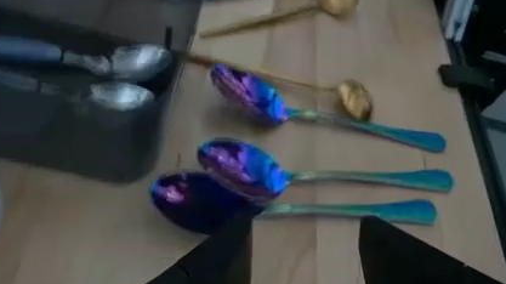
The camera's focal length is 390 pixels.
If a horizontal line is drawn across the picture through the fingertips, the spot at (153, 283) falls below it.
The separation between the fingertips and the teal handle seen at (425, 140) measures 25.3 cm.
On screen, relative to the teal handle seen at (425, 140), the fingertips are lower.
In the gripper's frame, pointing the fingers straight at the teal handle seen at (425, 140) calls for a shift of 11.5 cm to the right and 3.5 cm down.
